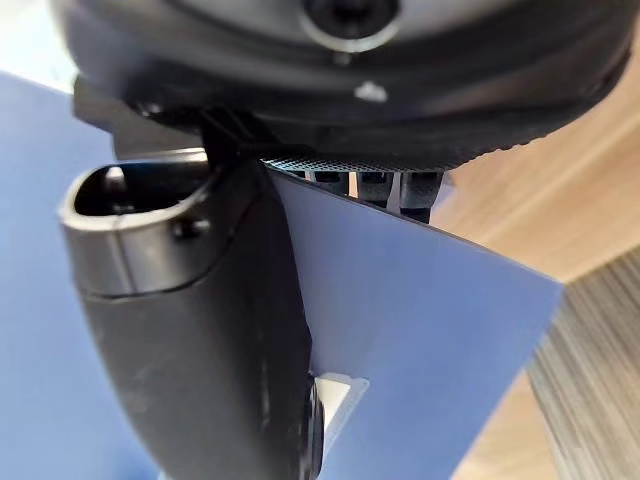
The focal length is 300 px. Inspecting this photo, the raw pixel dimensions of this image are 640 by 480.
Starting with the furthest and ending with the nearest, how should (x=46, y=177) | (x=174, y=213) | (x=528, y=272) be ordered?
(x=528, y=272), (x=46, y=177), (x=174, y=213)

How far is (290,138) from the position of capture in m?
0.065

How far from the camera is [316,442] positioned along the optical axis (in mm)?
88

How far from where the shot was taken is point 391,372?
10.2 cm

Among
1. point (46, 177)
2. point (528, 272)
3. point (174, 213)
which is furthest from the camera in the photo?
point (528, 272)

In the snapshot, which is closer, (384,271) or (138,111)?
(138,111)

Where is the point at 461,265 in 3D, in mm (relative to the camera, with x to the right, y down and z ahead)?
(39, 6, 87)

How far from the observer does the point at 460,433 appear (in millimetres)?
121

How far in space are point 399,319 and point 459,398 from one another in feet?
0.163

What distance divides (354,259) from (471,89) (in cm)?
4.7

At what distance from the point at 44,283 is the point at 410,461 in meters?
0.137

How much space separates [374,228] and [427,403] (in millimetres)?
74

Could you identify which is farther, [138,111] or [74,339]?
[74,339]

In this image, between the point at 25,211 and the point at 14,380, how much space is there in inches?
1.75

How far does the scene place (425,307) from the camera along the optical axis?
0.299 feet

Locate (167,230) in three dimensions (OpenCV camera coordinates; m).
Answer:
(-0.024, -0.002, 0.045)

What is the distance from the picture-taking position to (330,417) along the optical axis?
101 mm

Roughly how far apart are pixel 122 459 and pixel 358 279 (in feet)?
0.297

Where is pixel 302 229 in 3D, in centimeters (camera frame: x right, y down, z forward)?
(-0.6, -0.4, 7.9)

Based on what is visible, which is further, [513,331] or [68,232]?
[513,331]

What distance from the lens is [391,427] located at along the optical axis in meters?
0.112

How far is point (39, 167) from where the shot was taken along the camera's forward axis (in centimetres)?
6.9

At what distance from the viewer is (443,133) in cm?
6.3
